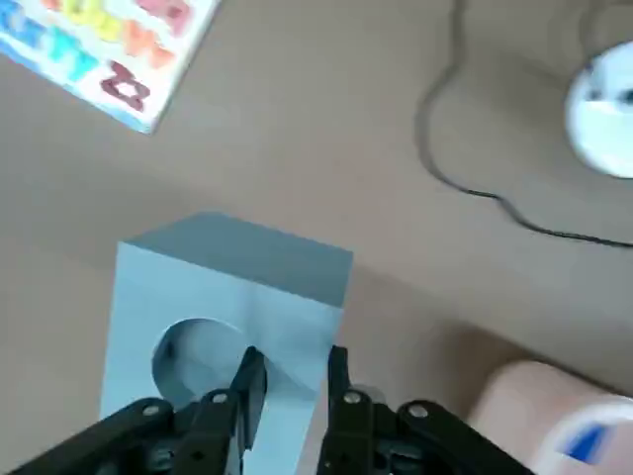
Compute the depth of the round hollow located at x=193, y=356 in camera coordinates.
Answer: 16.8 centimetres
What's the range from the camera to the grey block located at x=248, y=301?
Answer: 14.9 centimetres
How far does the camera sit from the spot at x=412, y=277?
Answer: 42.7 centimetres
Calculate the distance from the grey block located at x=248, y=301 to the round hollow located at x=193, y=356.
Answer: 4.4 centimetres
distance camera the spot at x=445, y=175
Answer: 41.5 centimetres
